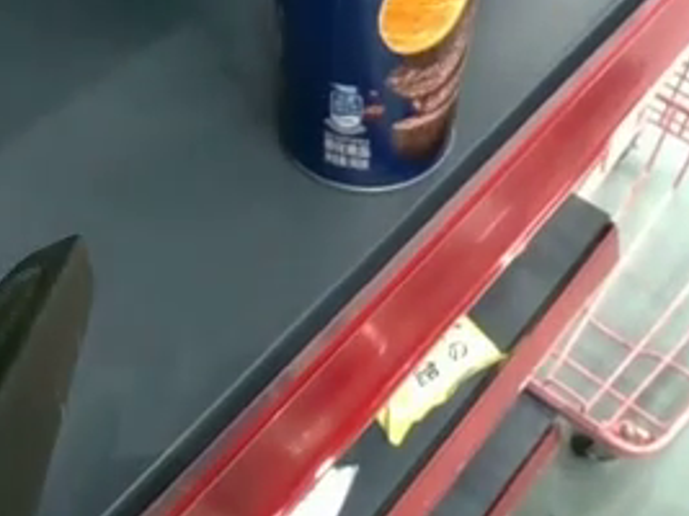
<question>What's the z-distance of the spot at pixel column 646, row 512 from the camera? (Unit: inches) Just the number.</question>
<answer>48.8</answer>
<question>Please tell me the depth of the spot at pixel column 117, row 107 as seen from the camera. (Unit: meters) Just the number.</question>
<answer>0.333</answer>
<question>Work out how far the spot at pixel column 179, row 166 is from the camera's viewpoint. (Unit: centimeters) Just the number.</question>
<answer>31.6</answer>
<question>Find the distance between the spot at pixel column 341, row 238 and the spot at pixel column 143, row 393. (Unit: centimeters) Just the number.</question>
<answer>8.7</answer>
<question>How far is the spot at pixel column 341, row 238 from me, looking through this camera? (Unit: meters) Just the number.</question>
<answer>0.299</answer>
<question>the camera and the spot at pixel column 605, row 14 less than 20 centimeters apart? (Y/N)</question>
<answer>N</answer>
